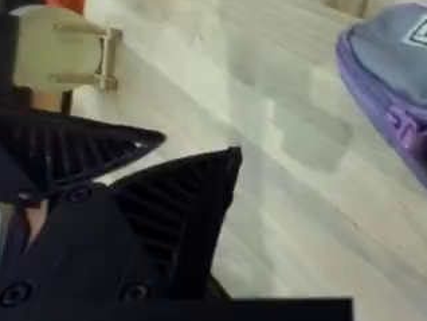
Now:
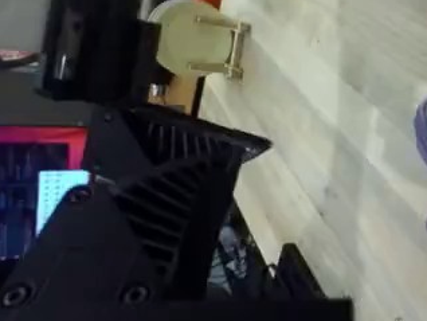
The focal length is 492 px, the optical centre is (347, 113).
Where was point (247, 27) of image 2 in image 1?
[118, 33]
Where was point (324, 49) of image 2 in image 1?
[208, 45]
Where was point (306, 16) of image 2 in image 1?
[185, 14]
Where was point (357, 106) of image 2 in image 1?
[250, 100]
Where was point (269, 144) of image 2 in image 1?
[161, 136]
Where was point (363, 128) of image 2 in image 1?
[258, 121]
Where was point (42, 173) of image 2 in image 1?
out of view
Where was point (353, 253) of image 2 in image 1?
[261, 251]
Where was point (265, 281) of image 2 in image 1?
hidden
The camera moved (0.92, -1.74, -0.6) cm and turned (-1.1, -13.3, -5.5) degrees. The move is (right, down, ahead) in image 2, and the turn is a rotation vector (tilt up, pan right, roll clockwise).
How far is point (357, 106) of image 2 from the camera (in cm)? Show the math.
Same point in image 1: (250, 100)
Lens distortion: small
Corrected for the turn = (250, 100) rotated by (1.1, 13.3, 5.5) degrees = (367, 87)
Disparity in y = 87 - 106 = -19 px
Pixels from centre = 87 - 113 = -26 px
Depth = (focal length · move down - pixels from centre · move ahead) / disparity = (492 · (-1.74) - (-26) · (-0.6)) / (-19) = (-856.08 - 15.6) / (-19) = -871.68 / (-19) = 45.9 cm
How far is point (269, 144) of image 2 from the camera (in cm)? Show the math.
Same point in image 1: (161, 136)
Lens distortion: small
Corrected for the turn = (161, 136) rotated by (1.1, 13.3, 5.5) degrees = (282, 114)
Disparity in y = 114 - 144 = -30 px
Pixels from centre = 114 - 113 = 1 px
Depth = (focal length · move down - pixels from centre · move ahead) / disparity = (492 · (-1.74) - 1 · (-0.6)) / (-30) = (-856.08 - (-0.6)) / (-30) = -855.48 / (-30) = 28.5 cm
